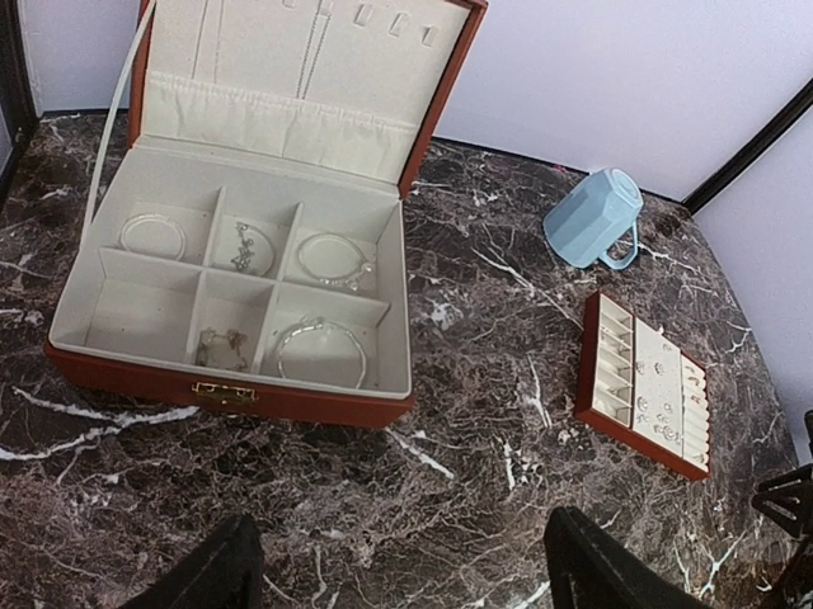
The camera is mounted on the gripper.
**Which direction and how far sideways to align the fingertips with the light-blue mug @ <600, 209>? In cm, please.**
Estimate: 21.7 centimetres to the right.

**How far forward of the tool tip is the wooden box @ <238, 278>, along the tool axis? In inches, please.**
Around 8.2 inches forward.

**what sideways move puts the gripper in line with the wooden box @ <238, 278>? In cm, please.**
11.3 centimetres to the left, more or less.

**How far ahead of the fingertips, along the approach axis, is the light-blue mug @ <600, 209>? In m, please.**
About 0.376 metres along the axis.

